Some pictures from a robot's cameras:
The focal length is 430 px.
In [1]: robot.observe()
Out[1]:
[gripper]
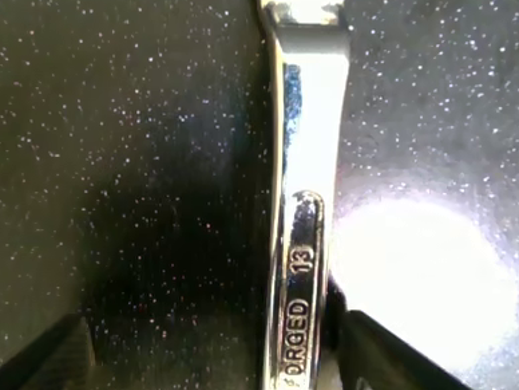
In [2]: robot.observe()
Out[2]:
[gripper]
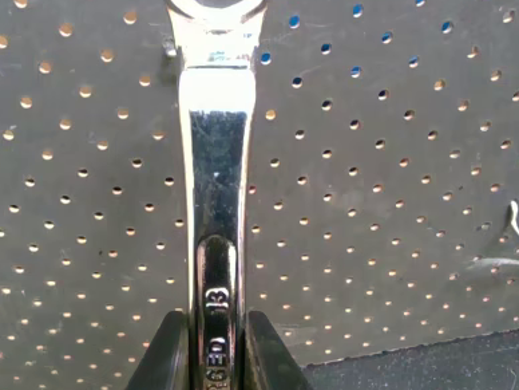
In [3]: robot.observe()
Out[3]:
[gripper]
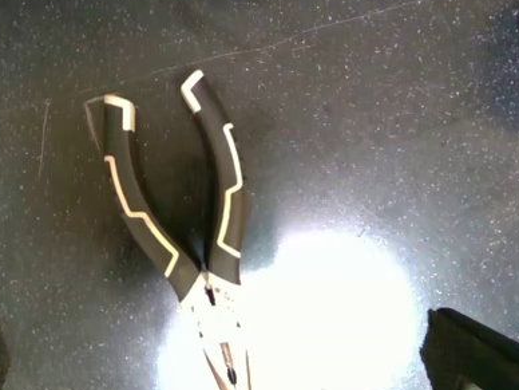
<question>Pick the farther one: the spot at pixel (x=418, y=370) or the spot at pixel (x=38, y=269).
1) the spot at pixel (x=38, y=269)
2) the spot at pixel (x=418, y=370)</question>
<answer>2) the spot at pixel (x=418, y=370)</answer>
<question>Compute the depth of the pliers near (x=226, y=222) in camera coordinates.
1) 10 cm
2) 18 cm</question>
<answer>2) 18 cm</answer>
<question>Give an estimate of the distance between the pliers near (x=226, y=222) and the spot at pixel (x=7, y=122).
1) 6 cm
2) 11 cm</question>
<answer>2) 11 cm</answer>
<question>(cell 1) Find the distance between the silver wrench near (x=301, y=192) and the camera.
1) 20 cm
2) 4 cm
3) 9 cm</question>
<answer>3) 9 cm</answer>
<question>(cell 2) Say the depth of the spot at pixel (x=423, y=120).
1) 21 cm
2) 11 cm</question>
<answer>1) 21 cm</answer>
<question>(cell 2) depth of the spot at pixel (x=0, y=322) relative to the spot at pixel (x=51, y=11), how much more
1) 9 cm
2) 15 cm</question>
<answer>1) 9 cm</answer>
